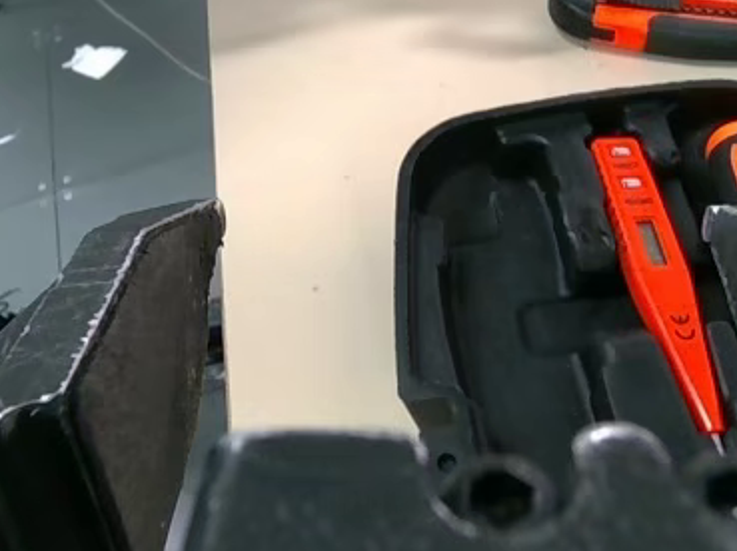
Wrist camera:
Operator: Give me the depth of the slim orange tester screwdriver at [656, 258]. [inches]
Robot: about 9.2 inches
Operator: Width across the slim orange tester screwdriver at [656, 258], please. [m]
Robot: about 0.018 metres
